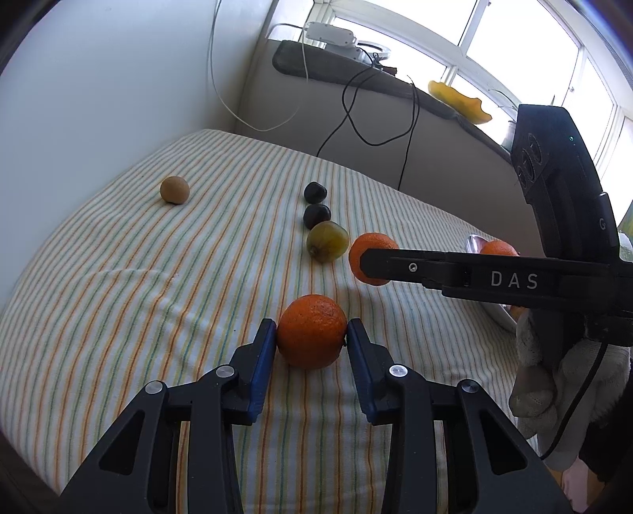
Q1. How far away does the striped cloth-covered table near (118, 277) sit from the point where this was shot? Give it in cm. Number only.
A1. 12.1

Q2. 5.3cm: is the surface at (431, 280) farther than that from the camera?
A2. Yes

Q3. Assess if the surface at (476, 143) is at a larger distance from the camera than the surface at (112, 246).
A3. Yes

